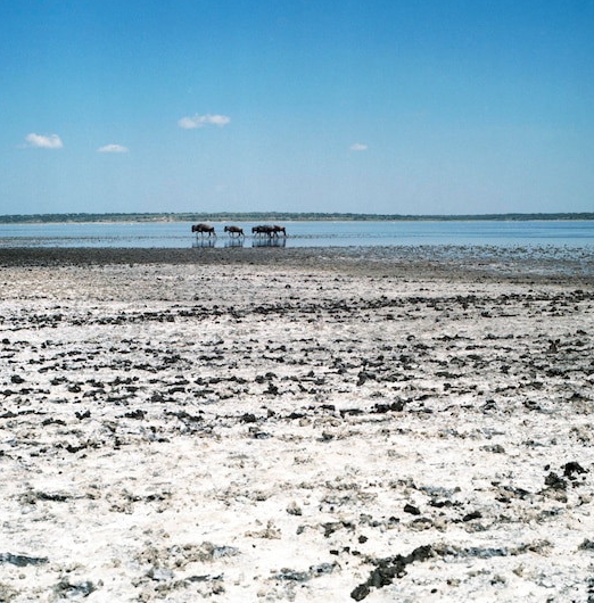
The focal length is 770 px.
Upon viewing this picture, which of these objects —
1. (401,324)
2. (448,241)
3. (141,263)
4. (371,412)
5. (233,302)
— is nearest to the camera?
(371,412)

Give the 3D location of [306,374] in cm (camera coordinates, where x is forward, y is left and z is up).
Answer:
(1180, -15, -112)

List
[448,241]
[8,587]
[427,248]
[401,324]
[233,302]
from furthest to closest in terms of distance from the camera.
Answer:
1. [448,241]
2. [427,248]
3. [233,302]
4. [401,324]
5. [8,587]

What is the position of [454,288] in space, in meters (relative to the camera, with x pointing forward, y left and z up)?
(25.84, -5.27, 0.44)

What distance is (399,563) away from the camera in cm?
521

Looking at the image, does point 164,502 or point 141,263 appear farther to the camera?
point 141,263

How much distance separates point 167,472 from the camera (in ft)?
23.8

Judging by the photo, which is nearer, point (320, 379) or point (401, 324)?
point (320, 379)

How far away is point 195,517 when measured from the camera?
20.1ft

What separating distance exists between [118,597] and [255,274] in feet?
94.5

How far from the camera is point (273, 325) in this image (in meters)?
17.3

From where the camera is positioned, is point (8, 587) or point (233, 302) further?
point (233, 302)

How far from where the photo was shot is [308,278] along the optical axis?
31.1 m

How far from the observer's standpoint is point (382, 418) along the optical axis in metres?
9.19

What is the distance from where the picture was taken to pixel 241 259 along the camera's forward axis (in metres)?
45.6

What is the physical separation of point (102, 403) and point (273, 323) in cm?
796

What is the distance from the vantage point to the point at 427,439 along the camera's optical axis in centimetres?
825

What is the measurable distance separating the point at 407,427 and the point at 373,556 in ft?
11.5

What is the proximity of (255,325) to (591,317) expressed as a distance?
25.7 ft

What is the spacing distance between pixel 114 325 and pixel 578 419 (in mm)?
11150

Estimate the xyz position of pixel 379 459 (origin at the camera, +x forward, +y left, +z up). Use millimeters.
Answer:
(7589, -813, -1552)

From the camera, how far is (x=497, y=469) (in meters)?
7.24

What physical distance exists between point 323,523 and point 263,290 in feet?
66.6
